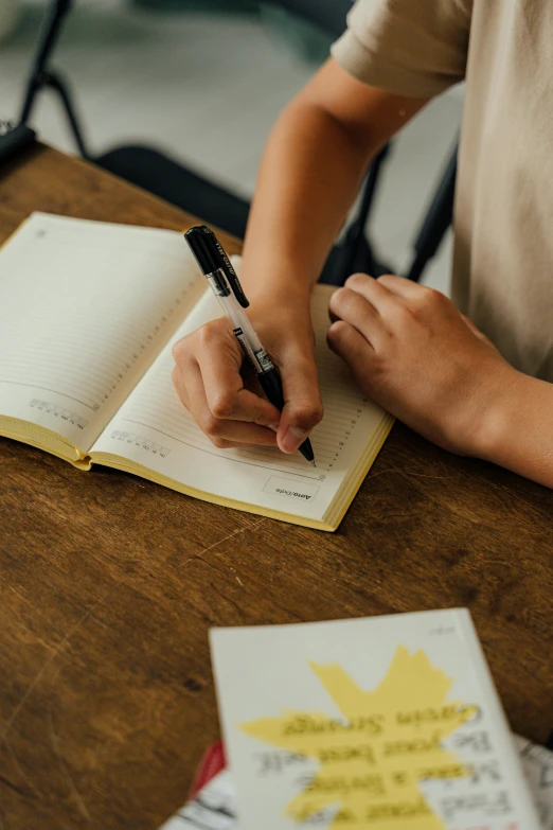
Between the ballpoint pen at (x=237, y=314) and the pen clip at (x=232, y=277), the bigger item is the ballpoint pen.
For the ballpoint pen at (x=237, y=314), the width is 0.012 m.
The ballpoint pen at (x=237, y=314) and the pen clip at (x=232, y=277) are 0.018 m apart.
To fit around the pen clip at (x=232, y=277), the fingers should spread 0.005 m.
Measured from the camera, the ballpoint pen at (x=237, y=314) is 0.605 m away.
